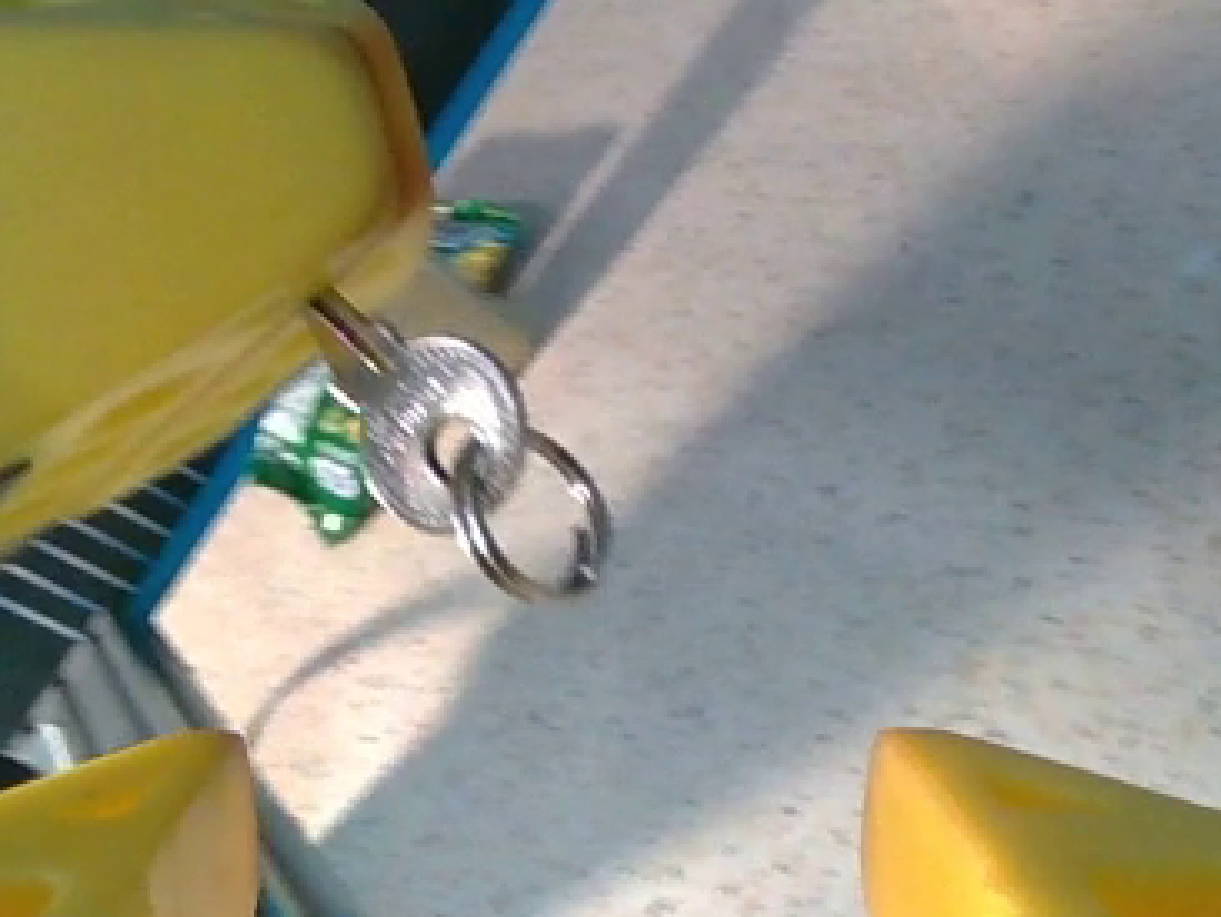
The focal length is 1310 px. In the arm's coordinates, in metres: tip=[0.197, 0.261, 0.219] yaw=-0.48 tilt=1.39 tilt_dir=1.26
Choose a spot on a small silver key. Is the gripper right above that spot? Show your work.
Small silver key: at (428, 418)
Spot straight below the gripper: below the image
Error right in the image ≈ 0.005 m
Error up in the image ≈ 0.022 m
Image right, in the arm's axes = (cos(yaw), sin(yaw)) = (cos(-0.48), sin(-0.48)) = (0.887, -0.462)
Image up, in the arm's axes = (-sin(yaw), cos(yaw)) = (0.462, 0.887)
Move = error right × image right + error up × image up = 0.005 × (0.887, -0.462) + 0.022 × (0.462, 0.887) = (0.015, 0.017) m
Goal = tip + move = (0.197, 0.261) + (0.015, 0.017) = (0.212, 0.278) m
Distance to move = √(0.015² + 0.017²) = 0.023 m
Lined up (within 0.02 m)? 0.023 ≥ 0.02, so no
